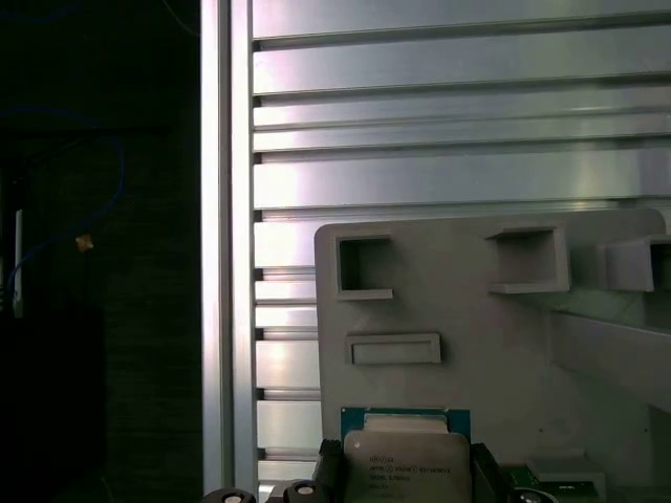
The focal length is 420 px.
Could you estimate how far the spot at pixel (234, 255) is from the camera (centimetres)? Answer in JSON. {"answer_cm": 28.4}
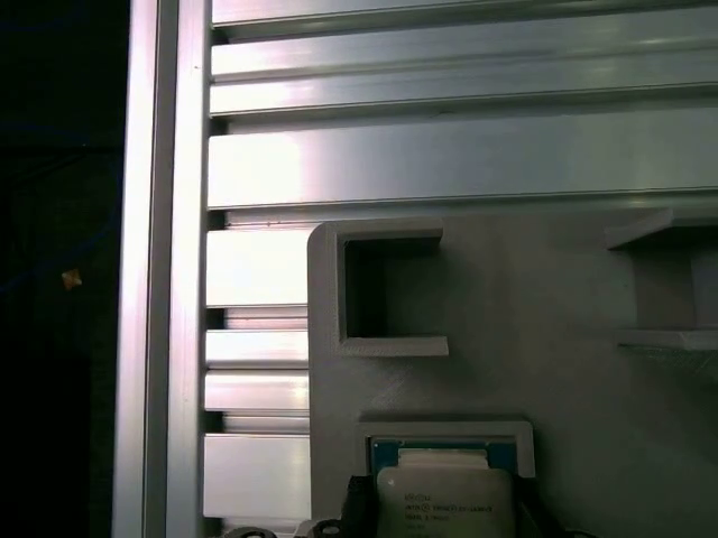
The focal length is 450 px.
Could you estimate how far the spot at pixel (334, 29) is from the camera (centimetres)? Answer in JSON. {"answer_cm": 18.3}
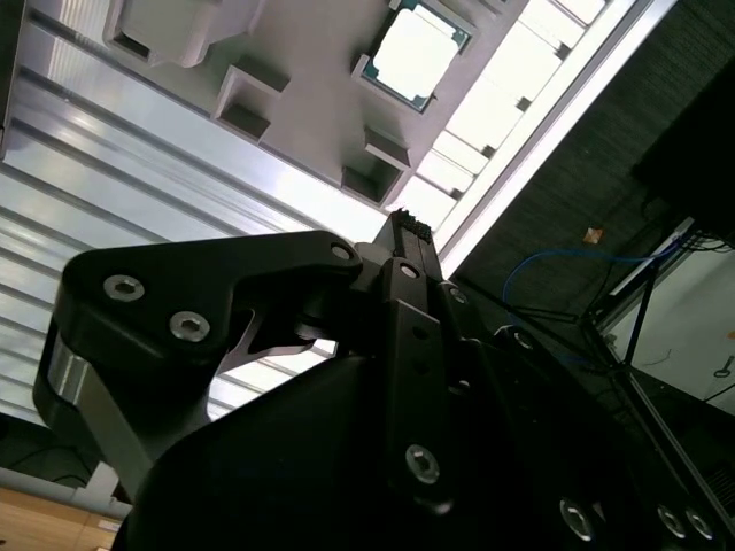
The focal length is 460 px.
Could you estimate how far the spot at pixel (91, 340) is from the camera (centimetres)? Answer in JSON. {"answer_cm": 7.3}
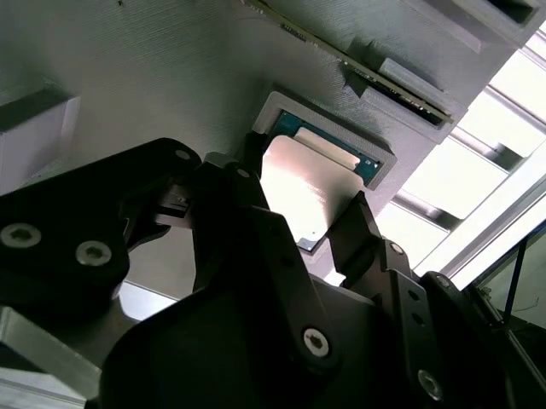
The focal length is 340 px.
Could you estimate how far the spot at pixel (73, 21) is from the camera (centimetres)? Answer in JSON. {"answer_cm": 12.2}
